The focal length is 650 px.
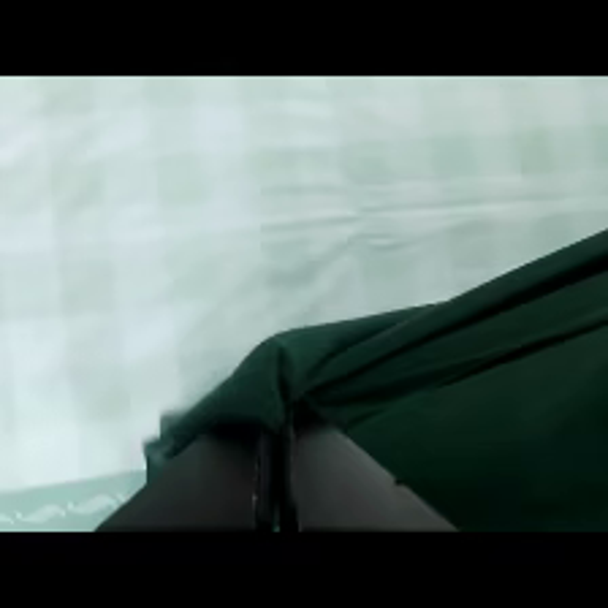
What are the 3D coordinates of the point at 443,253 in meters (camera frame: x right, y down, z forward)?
(0.132, -0.050, 0.536)

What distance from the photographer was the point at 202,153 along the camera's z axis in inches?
20.59

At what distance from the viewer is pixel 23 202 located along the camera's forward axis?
49.5cm

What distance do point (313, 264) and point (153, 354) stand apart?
0.14m

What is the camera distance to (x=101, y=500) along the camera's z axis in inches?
18.37

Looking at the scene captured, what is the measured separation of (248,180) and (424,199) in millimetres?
148

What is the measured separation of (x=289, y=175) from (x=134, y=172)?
12.3 centimetres

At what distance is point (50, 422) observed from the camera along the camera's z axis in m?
0.47

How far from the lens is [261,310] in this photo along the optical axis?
507 mm

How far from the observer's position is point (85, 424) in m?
0.47

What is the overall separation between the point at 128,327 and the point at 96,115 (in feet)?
0.56

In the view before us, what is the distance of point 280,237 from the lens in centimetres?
52.0

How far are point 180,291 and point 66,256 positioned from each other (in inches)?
3.52

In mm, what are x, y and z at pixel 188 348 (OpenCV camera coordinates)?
(-72, 26, 494)

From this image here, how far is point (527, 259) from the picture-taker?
1.800ft

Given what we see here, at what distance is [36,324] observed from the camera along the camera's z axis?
18.97 inches

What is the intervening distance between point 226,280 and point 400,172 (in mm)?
173

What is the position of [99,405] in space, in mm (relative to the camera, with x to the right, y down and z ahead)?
(-135, 67, 477)
